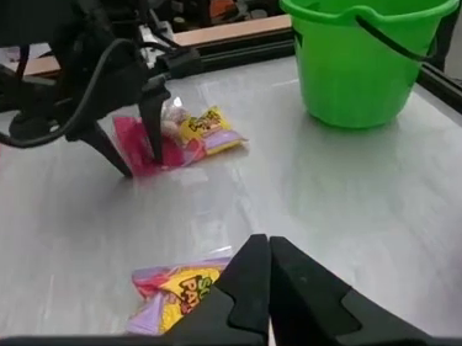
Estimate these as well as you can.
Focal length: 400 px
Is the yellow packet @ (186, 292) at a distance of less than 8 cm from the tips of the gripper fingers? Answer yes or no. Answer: No.
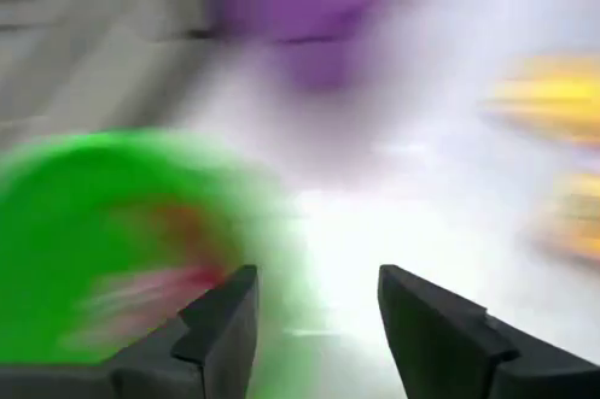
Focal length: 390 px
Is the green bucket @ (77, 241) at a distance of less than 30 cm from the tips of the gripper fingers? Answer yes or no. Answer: Yes.
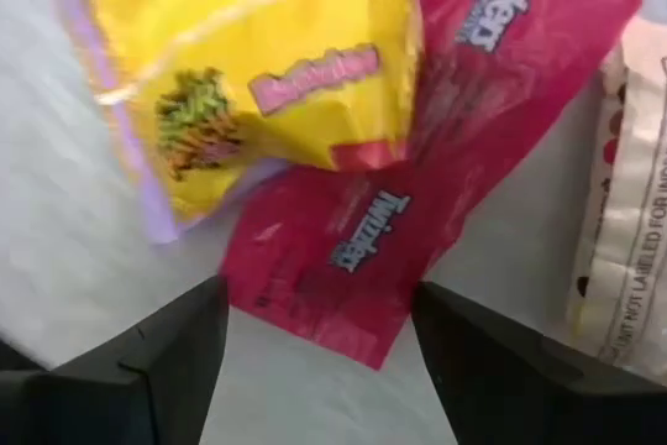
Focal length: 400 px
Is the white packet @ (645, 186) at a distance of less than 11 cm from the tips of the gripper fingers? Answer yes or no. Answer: Yes.
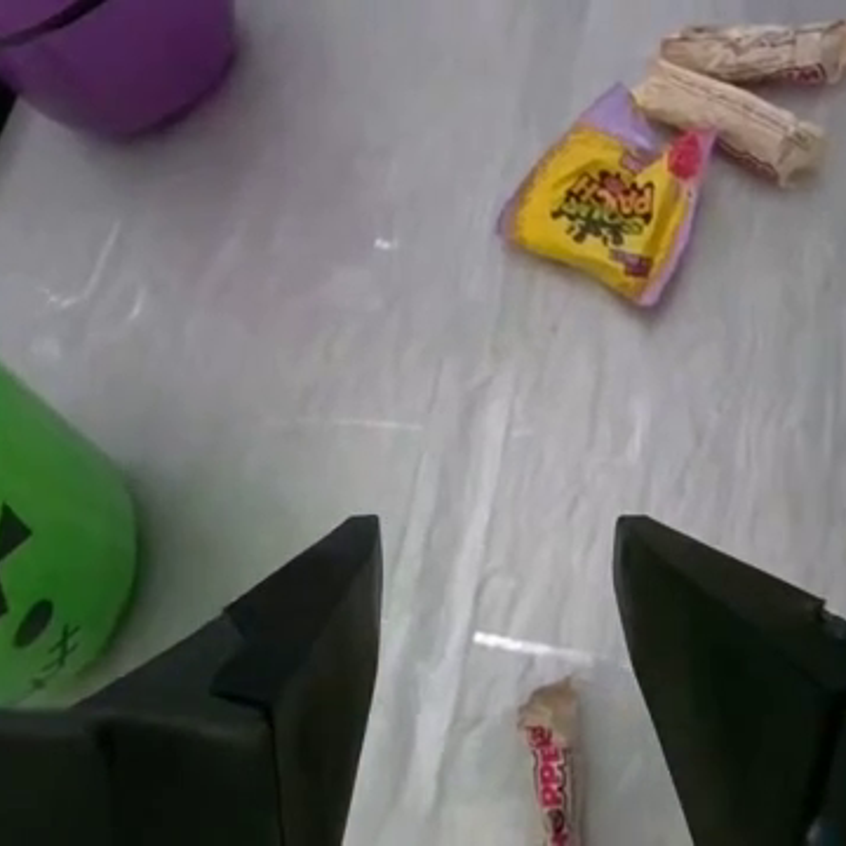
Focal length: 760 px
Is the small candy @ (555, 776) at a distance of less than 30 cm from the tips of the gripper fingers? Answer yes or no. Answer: Yes.
